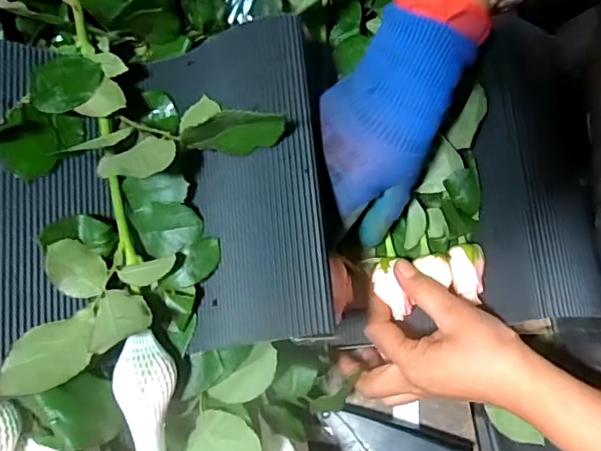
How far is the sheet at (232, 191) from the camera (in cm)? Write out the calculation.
Endpoints: (236, 25), (293, 341)
Real size: about 20.6 cm
Apparent size = sqrt((293 - 236)^2 + (341 - 25)^2) = 321 px
Focal length: about 530 px
Depth = focal length * real size / apparent size = 530 * 20.6 / 321 = 34.0 cm
